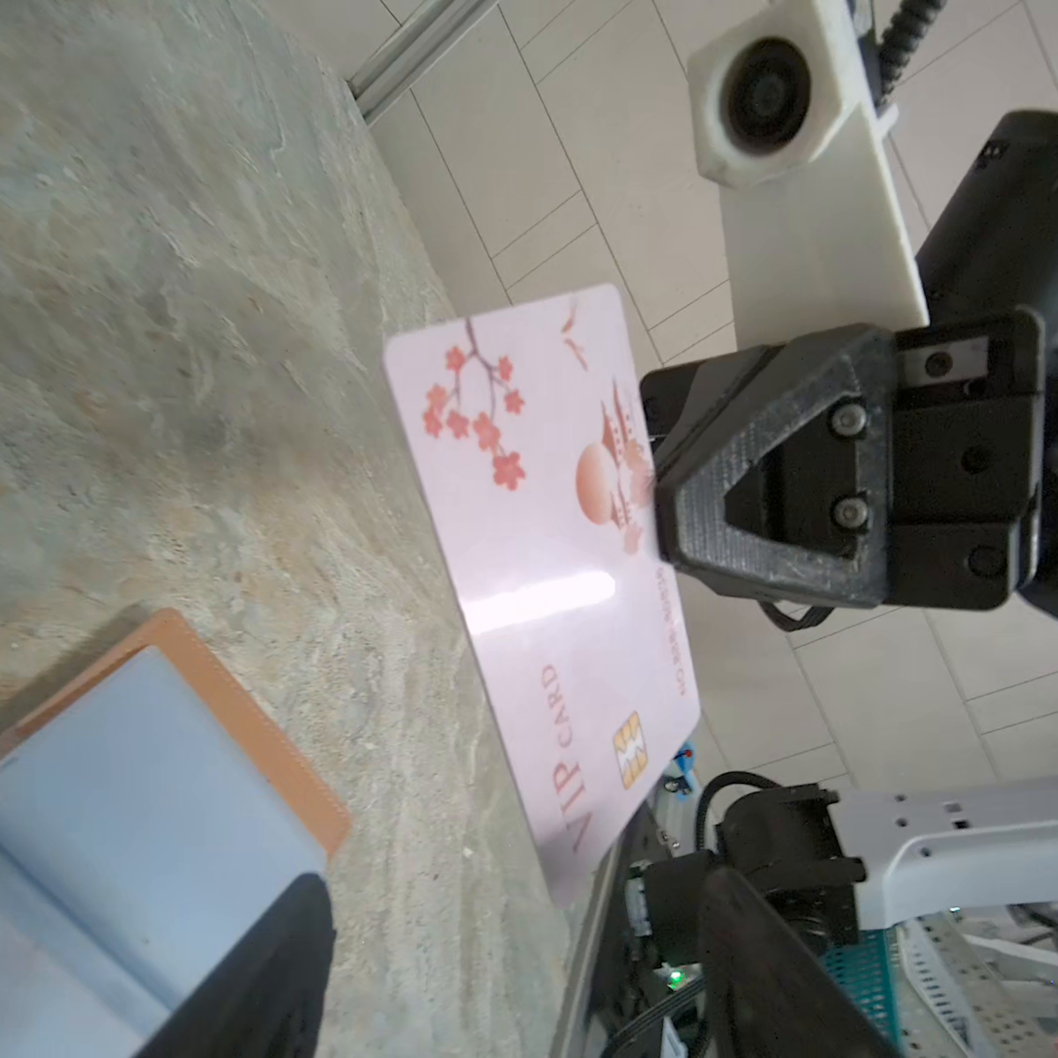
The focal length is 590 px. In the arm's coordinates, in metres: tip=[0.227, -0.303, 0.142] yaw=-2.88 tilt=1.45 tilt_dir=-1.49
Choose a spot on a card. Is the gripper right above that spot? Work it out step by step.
Card: pixel (528, 587)
Where the gripper would land: (518, 890)
Error right in the picture ≈ -0.029 m
Error up in the picture ≈ 0.027 m
Picture right, in the arm's axes = (cos(yaw), sin(yaw)) = (cos(-2.88), sin(-2.88)) = (-0.966, -0.259)
Picture up, in the arm's axes = (-sin(yaw), cos(yaw)) = (0.259, -0.966)
Move = error right × picture right + error up × picture up = -0.029 × (-0.966, -0.259) + 0.027 × (0.259, -0.966) = (0.035, -0.019) m
Target = tip + move = (0.227, -0.303) + (0.035, -0.019) = (0.262, -0.322) m
Length of the move = √(0.035² + (-0.019)²) = 0.040 m
Lined up (within 0.02 m)? 0.040 ≥ 0.02, so no
